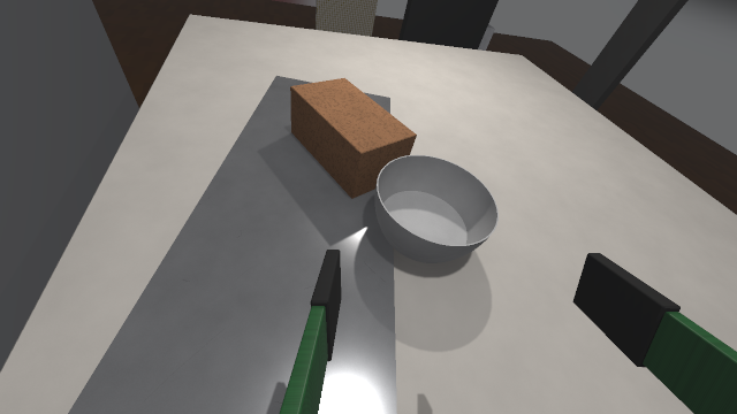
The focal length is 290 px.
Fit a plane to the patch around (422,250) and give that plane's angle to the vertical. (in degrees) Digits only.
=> 11
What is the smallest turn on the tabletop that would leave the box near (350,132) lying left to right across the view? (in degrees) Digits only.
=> 52
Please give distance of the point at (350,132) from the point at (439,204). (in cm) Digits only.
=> 14
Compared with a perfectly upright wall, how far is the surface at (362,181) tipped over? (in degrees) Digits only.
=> 0
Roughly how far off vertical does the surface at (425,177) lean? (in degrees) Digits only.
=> 16
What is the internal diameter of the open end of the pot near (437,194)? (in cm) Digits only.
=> 12
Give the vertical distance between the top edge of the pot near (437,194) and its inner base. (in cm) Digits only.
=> 5
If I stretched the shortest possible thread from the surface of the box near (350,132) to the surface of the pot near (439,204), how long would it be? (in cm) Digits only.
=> 1
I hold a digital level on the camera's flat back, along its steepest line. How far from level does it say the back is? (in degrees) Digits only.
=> 44
